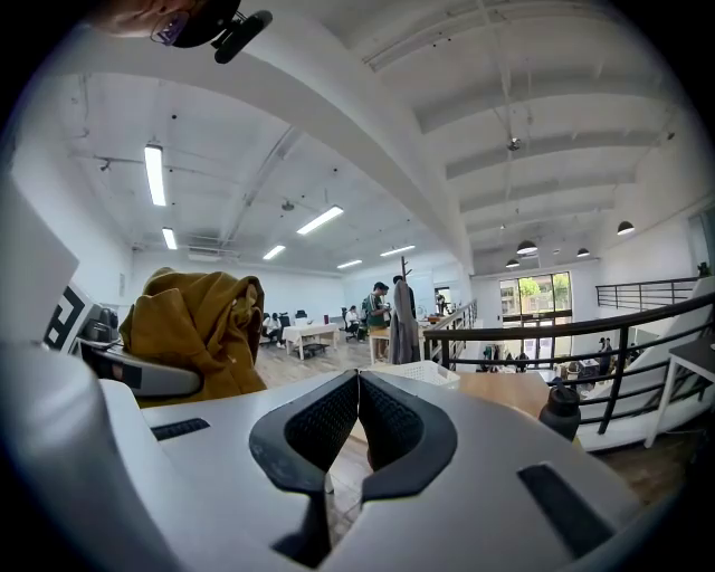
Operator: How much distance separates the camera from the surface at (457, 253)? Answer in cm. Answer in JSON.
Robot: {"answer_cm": 316.8}
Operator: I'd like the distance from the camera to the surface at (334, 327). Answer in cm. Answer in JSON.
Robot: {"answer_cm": 430.8}
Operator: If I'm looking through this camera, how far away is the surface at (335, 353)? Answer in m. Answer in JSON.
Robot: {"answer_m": 3.994}
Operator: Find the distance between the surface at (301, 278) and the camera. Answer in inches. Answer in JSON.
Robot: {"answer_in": 234.4}
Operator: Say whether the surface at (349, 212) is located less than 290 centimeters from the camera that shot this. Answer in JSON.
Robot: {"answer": false}
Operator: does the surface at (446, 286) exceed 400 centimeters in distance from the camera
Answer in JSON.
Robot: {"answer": true}
